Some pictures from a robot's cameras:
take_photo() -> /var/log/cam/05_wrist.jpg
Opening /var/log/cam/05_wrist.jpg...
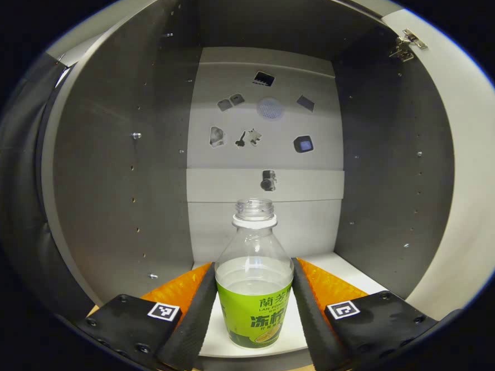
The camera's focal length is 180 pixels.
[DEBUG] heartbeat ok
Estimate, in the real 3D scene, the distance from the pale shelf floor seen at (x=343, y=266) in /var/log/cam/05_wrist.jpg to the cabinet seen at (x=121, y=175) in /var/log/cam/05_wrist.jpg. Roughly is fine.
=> 44 cm
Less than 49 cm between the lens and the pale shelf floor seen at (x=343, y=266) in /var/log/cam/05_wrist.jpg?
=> yes
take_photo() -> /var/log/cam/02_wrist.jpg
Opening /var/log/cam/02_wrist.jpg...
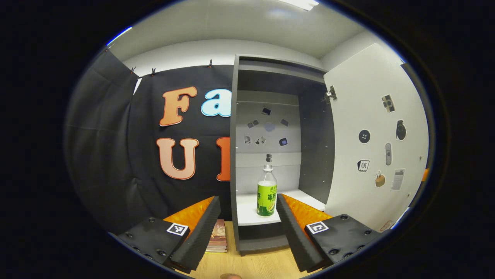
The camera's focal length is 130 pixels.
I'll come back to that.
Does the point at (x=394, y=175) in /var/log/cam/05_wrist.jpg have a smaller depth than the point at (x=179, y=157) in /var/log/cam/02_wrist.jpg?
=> yes
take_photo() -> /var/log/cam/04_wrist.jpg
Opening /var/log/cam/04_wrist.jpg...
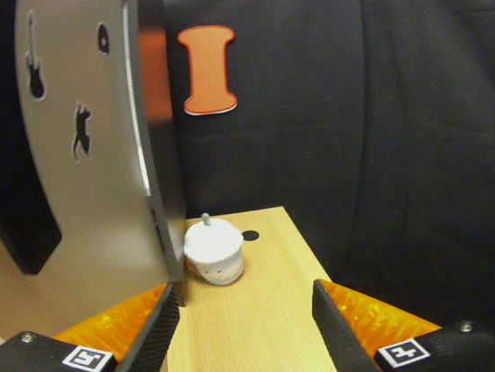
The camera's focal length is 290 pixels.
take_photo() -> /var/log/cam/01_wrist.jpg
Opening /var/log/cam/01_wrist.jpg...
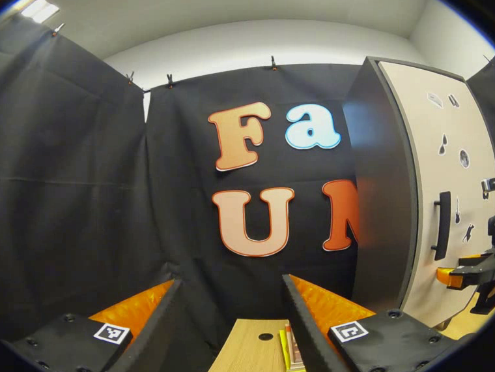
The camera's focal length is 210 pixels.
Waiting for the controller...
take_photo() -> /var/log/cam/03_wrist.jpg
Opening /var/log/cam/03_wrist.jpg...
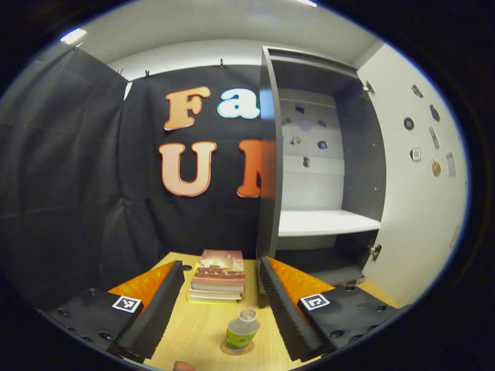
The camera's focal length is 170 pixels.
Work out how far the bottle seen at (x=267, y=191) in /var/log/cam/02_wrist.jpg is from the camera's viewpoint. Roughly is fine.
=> 35 cm
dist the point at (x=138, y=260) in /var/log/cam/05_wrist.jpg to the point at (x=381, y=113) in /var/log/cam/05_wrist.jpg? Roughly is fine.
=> 44 cm
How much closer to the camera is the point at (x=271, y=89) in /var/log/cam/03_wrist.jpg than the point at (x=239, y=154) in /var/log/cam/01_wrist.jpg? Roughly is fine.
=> 48 cm
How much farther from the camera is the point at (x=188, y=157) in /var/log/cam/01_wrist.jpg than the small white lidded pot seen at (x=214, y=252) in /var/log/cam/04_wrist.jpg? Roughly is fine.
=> 56 cm
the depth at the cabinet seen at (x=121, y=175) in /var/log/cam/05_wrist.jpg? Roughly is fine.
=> 12 cm
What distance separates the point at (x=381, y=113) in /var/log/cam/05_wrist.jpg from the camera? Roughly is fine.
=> 23 cm
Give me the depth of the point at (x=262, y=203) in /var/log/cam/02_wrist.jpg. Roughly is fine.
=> 35 cm
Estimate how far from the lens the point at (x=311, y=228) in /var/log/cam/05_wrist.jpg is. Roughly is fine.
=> 38 cm
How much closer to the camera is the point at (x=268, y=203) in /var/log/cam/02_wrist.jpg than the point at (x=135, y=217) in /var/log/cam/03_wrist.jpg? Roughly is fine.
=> 41 cm
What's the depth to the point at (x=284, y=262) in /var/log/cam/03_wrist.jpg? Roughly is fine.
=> 53 cm
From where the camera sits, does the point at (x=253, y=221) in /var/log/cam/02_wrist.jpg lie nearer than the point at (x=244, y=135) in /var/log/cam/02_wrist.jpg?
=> yes
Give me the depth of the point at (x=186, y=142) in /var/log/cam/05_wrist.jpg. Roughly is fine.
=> 33 cm
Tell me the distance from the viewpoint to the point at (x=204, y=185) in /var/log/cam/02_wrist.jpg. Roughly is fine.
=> 72 cm
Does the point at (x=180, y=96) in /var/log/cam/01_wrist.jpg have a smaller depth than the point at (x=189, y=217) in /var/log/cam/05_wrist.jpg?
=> no
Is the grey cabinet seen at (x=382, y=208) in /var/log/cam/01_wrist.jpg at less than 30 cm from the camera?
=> no
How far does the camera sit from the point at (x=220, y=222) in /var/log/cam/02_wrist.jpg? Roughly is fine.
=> 55 cm
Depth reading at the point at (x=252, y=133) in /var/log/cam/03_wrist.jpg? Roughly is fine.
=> 80 cm
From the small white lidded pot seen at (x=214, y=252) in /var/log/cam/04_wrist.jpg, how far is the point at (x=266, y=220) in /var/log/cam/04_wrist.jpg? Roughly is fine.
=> 17 cm
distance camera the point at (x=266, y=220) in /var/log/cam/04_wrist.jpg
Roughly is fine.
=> 48 cm
